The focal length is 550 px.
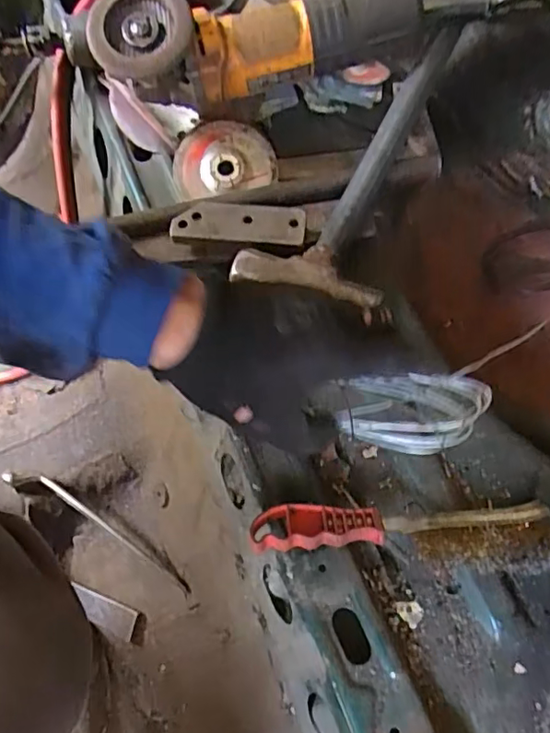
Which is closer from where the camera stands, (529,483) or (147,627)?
(529,483)

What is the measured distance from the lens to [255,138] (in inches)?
21.84

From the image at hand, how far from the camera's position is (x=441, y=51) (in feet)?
1.832

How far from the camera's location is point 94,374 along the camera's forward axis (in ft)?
2.168

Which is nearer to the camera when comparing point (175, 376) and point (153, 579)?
point (175, 376)

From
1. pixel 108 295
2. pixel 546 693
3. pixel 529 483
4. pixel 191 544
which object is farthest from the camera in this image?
pixel 191 544

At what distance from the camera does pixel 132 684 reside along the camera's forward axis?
1.839 feet

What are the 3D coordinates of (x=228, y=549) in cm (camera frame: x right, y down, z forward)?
(-4.3, 17.1, 49.4)

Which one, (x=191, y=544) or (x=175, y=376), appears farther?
(x=191, y=544)

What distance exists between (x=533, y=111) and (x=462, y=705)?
0.732 meters

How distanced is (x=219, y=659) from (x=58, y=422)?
323mm

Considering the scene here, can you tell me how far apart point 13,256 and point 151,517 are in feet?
1.202

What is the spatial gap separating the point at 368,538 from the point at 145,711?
0.361 m

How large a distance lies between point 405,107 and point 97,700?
26.65 inches

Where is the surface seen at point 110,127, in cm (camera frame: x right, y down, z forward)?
(-17.2, -24.5, 61.4)

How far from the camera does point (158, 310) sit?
1.019 feet

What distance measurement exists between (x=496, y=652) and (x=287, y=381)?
244mm

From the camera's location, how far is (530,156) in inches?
31.07

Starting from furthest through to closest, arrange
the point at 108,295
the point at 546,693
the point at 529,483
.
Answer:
the point at 529,483 → the point at 546,693 → the point at 108,295

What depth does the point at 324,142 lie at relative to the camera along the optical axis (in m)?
0.584

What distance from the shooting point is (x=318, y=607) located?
1.221 feet

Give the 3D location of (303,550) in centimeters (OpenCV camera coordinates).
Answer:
(2.1, 13.6, 39.0)

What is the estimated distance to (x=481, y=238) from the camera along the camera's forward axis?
716mm
